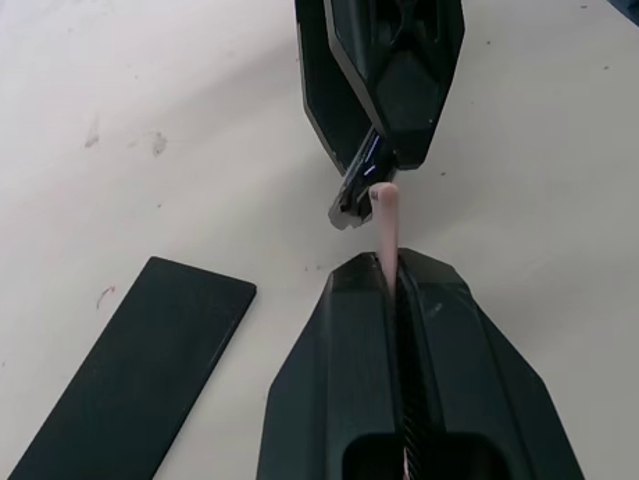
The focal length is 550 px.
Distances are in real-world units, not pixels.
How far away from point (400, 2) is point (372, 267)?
0.159 feet

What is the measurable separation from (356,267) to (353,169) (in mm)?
39

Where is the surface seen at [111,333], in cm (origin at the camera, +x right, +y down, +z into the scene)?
(-7.8, 3.5, 21.2)

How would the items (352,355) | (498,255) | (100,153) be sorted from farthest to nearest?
(100,153) → (498,255) → (352,355)

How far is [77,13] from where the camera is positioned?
399 mm

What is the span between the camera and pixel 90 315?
0.223 m

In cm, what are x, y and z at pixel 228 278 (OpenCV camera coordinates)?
(-3.4, 1.4, 20.6)

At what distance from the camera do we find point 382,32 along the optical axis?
97 millimetres

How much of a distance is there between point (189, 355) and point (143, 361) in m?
0.018

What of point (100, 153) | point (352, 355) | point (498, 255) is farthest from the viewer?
point (100, 153)

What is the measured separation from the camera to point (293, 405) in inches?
2.59

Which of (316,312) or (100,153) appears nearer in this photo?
(316,312)

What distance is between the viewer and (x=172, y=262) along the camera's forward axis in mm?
221

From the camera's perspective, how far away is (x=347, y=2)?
9.8 cm

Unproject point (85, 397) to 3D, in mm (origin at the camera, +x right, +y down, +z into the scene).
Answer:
(-83, 56, 201)

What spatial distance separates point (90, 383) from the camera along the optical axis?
0.203 m

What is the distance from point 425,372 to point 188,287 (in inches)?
6.23

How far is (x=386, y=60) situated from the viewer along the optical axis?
9.8cm

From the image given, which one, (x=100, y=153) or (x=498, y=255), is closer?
(x=498, y=255)

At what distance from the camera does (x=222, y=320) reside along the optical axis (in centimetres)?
19.7
